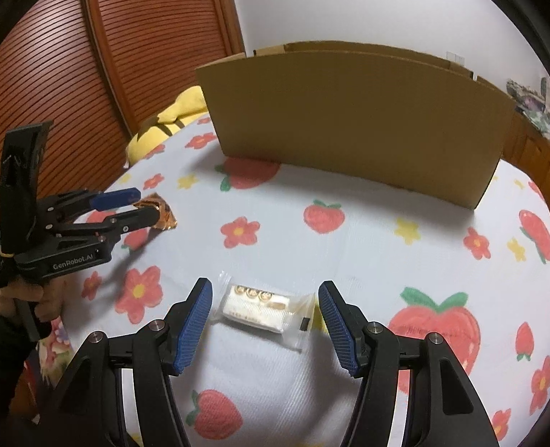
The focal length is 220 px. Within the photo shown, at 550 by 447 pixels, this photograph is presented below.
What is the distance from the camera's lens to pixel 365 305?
0.126 m

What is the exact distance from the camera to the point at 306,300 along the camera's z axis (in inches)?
5.02

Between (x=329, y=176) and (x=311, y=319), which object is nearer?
(x=311, y=319)

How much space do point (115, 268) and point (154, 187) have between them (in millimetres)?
124

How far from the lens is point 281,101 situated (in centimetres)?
17.8

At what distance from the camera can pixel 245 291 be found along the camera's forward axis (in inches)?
5.14

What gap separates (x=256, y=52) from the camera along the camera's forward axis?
0.834 ft

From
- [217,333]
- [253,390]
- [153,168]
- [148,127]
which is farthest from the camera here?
[148,127]

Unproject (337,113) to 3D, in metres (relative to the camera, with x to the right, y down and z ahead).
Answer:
(0.053, -0.092, 0.164)

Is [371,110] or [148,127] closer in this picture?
[371,110]

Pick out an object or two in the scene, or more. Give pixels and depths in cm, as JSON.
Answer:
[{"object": "orange packet", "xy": [163, 210], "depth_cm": 19.1}, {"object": "cardboard box", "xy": [357, 124], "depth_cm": 16.4}]

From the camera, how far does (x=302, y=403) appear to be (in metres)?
0.092

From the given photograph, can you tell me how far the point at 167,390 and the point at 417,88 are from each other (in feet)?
0.702

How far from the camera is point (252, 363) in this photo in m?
0.112

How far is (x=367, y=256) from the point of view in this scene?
150 millimetres

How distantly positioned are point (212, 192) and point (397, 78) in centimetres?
20.3

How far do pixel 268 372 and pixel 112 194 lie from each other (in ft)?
0.708

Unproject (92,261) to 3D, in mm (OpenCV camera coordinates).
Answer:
(-126, 26, 113)
